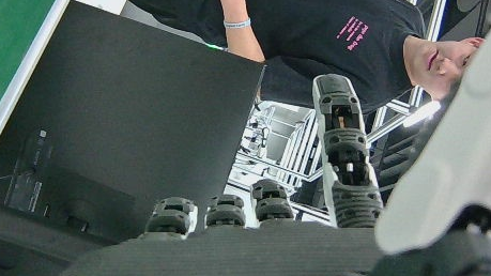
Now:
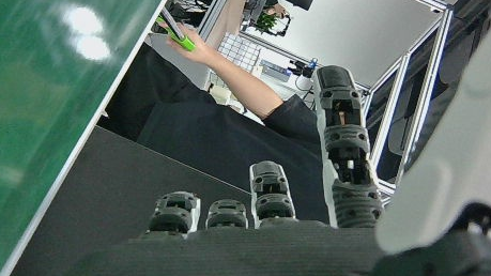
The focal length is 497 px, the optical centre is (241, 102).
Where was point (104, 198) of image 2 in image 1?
[120, 71]
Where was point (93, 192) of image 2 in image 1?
[110, 66]
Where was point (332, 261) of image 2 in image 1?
on the gripper
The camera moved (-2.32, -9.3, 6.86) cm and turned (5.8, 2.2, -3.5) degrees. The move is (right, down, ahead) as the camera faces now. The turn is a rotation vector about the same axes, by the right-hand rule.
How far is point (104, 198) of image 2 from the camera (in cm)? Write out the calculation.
Match in image 1: (120, 71)
Lens distortion: small
Without the rotation = (120, 71) rotated by (-5.8, -2.2, 3.5) degrees = (100, 113)
Parallax in y = 113 − 198 = -85 px
Pixels from centre = 113 − 102 = 11 px
Depth = (focal length × move down − pixels from centre × move ahead) ÷ parallax = (497 × (-9.3) − 11 × 6.86) ÷ (-85) = (-4622.1 − 75.46) ÷ (-85) = -4697.56 ÷ (-85) = 55.3 cm
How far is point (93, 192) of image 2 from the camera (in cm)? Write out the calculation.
Match in image 1: (110, 66)
Lens distortion: small
Without the rotation = (110, 66) rotated by (-5.8, -2.2, 3.5) degrees = (91, 108)
Parallax in y = 108 − 192 = -84 px
Pixels from centre = 108 − 102 = 6 px
Depth = (focal length × move down − pixels from centre × move ahead) ÷ parallax = (497 × (-9.3) − 6 × 6.86) ÷ (-84) = (-4622.1 − 41.16) ÷ (-84) = -4663.26 ÷ (-84) = 55.5 cm
